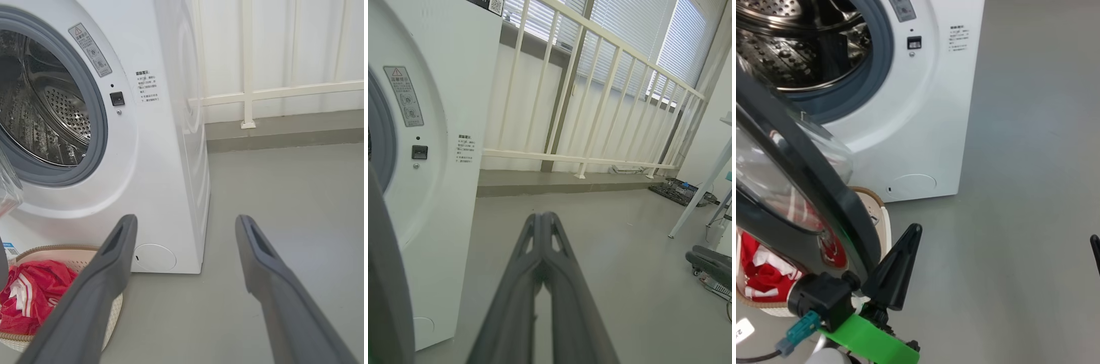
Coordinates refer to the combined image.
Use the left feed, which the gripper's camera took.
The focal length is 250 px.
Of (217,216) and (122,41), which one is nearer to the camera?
(122,41)

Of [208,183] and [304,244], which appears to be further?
[208,183]

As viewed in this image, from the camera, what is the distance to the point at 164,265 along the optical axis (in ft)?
1.94

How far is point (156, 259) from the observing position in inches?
23.00

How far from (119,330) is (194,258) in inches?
8.75

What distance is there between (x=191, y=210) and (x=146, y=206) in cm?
9.3

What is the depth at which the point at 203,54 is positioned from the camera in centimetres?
107.5

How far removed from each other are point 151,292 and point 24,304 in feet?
0.88

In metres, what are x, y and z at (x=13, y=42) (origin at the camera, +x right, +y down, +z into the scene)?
(-0.379, -0.315, 0.531)

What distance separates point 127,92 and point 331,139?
1.03m

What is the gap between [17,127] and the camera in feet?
1.84

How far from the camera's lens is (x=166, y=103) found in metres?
0.38

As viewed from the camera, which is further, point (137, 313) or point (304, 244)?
point (304, 244)

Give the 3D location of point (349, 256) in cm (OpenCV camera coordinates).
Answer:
(40.1, 17.9, 58.9)

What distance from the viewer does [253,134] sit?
3.668ft

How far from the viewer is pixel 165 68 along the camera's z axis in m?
0.36

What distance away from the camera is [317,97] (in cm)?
119.0
